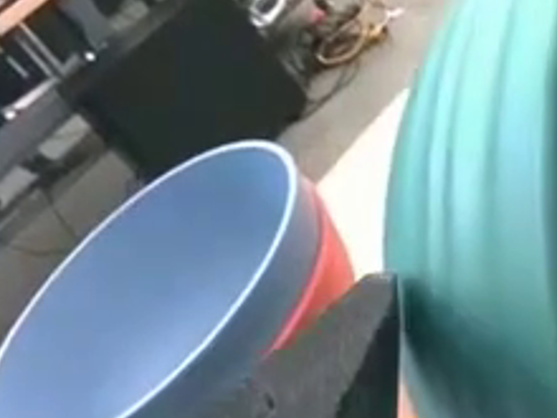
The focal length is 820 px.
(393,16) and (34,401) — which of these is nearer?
(34,401)

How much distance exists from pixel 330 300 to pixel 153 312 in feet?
0.40

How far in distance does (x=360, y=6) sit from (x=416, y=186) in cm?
357.6

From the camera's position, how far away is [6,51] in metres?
3.21

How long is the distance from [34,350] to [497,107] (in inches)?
12.31

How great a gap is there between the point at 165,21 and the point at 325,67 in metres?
0.72

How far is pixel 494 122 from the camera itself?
9.1 cm

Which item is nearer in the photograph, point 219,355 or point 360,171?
point 219,355

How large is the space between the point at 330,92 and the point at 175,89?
0.57 metres

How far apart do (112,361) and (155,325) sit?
0.075 feet

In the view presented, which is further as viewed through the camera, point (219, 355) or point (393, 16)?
point (393, 16)

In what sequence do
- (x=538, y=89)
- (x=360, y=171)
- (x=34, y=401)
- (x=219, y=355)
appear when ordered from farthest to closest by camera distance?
(x=360, y=171)
(x=34, y=401)
(x=219, y=355)
(x=538, y=89)

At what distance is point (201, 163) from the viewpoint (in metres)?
0.37

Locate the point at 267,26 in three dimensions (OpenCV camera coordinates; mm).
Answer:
(-40, -811, 3670)

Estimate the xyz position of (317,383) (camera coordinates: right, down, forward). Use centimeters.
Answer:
(0.4, 1.5, 7.4)

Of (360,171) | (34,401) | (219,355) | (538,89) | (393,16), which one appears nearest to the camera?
(538,89)

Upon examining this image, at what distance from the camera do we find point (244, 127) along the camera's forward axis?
10.232ft

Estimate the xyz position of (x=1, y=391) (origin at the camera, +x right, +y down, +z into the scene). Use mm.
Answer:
(-106, 71, 349)

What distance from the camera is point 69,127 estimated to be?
3.73m

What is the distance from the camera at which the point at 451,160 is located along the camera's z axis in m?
0.10

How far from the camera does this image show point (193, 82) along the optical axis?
3007 mm

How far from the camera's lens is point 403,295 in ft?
0.36

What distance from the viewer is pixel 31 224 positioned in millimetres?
3818
